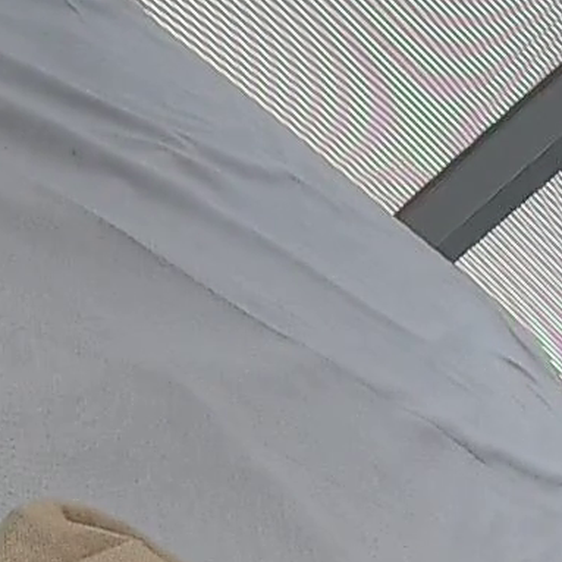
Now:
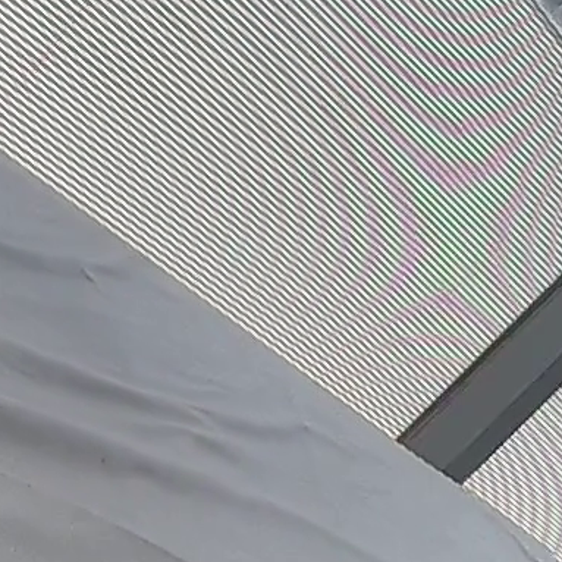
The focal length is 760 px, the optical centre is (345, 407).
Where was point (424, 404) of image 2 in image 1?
[418, 184]
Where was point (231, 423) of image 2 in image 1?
[212, 157]
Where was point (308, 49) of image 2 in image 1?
out of view
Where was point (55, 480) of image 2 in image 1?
[21, 163]
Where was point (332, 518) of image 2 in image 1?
[312, 258]
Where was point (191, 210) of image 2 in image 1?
out of view
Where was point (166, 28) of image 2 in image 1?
out of view
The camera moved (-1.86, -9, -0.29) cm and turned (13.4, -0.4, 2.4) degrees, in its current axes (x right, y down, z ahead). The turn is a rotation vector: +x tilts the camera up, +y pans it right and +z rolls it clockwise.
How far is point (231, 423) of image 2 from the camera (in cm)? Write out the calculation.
In image 1: (212, 157)
Lens distortion: too large to triangulate
Depth by eye ≈ 83.6 cm
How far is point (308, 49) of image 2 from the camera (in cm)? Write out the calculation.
In image 1: out of view, so can't triangulate
Depth by eye ≈ 114.8 cm
